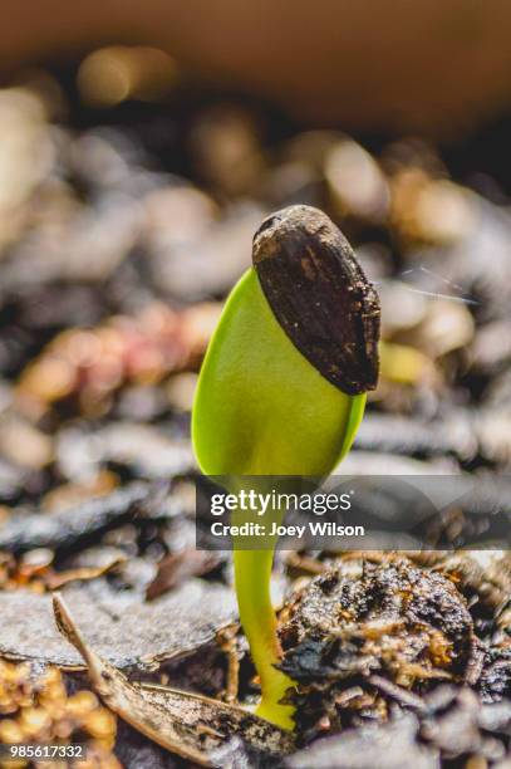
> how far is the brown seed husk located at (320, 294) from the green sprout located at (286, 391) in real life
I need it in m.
roughly 0.007 meters
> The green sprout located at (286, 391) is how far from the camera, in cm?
roughly 8.1 centimeters
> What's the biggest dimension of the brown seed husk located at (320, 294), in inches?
roughly 0.5 inches
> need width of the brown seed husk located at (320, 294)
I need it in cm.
roughly 0.6 centimeters
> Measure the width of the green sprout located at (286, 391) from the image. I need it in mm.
roughly 10 millimeters
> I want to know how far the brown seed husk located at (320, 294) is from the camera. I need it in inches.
roughly 3.1 inches
